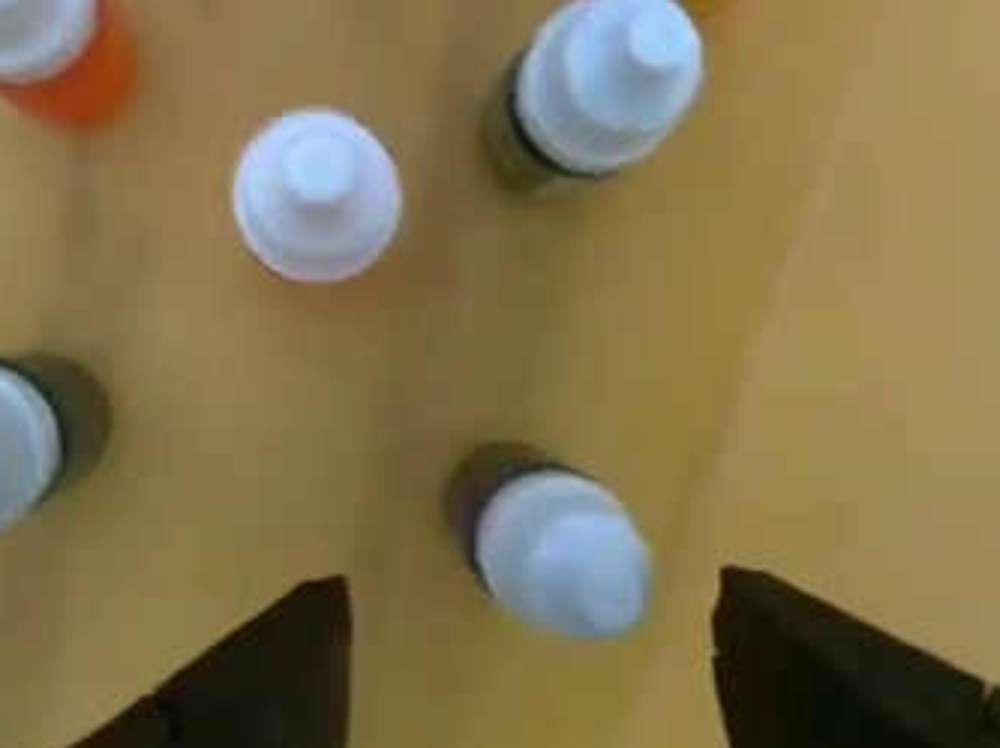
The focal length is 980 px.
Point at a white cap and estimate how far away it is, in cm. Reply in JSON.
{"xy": [316, 178], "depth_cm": 9.3}
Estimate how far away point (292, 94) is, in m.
0.135
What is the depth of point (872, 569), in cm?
14.9
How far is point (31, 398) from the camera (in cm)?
10.2
